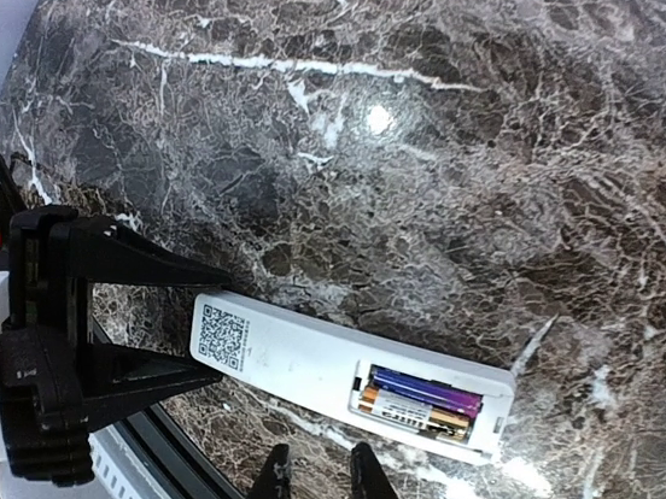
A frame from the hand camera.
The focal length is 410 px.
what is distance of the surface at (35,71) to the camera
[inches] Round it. 13
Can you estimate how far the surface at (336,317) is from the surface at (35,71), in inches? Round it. 17
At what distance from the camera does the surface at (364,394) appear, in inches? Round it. 6
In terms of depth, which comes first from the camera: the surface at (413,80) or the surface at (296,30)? surface at (413,80)
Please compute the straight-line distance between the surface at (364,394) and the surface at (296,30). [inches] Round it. 7
